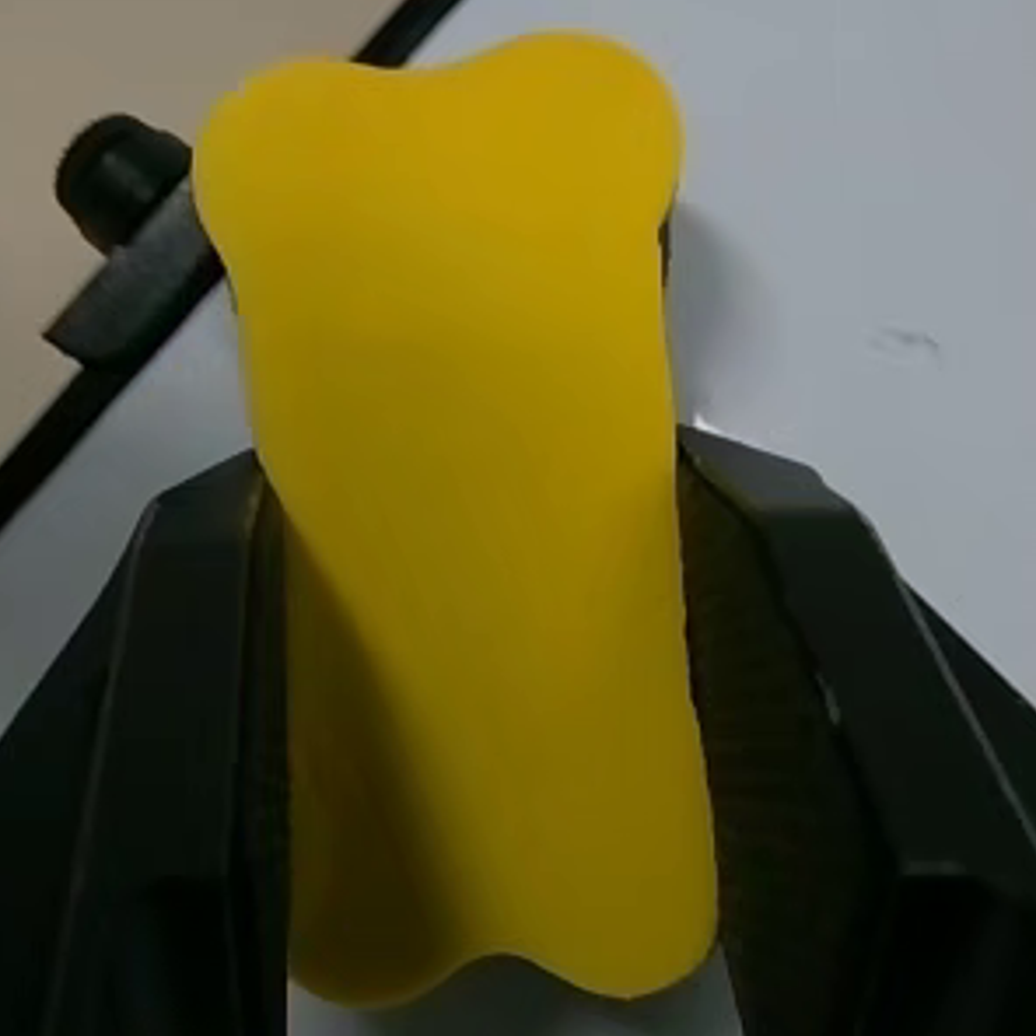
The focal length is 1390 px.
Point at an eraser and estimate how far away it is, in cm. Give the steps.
Location: (467, 526)
Edge pixels: (433, 67), (477, 959)
Size in the image = √((477 − 433)² + (959 − 67)²) = 893 px
Actual size ≈ 6.2 cm
Depth = focal length × actual size / size in the image = 1390 × 6.2 / 893 = 9.7 cm
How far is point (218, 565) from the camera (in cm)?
8.2
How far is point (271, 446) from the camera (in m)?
0.095
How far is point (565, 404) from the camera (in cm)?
9.1
